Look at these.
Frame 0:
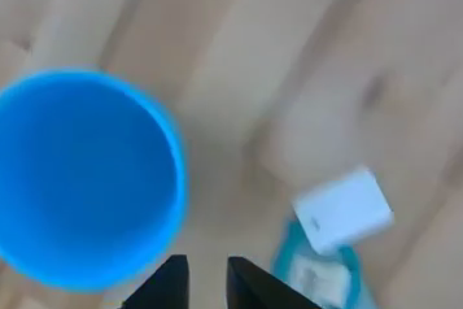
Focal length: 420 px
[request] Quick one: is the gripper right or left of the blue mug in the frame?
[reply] right
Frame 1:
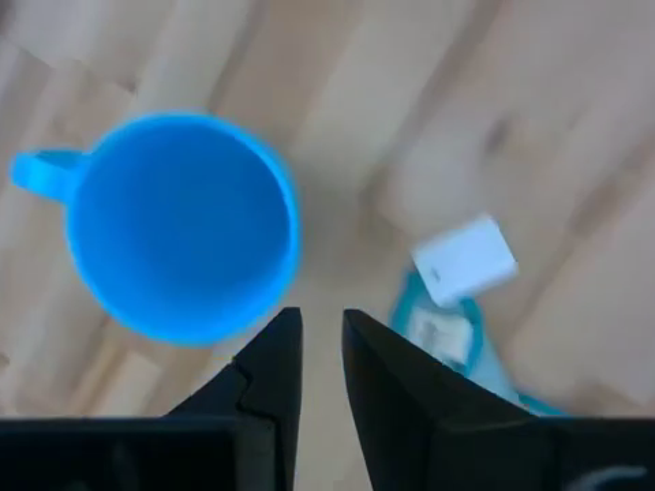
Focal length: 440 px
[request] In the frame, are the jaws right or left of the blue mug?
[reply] right
